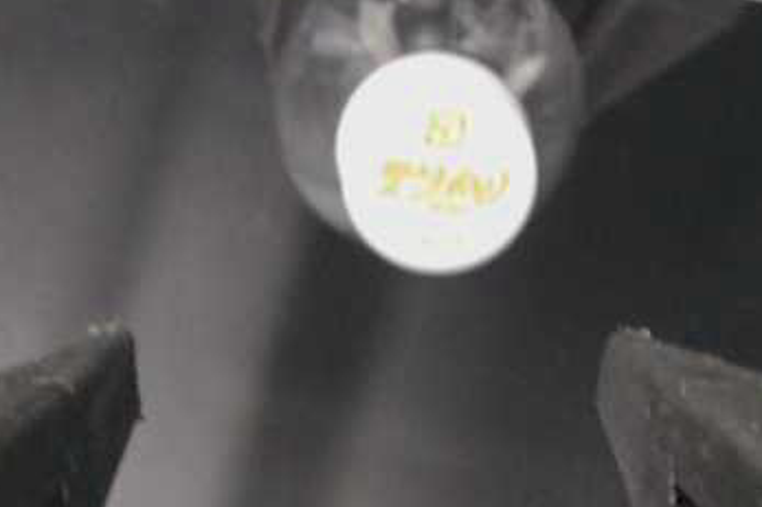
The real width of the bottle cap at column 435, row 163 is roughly 3.1 cm.
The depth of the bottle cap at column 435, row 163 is 22.3 cm.
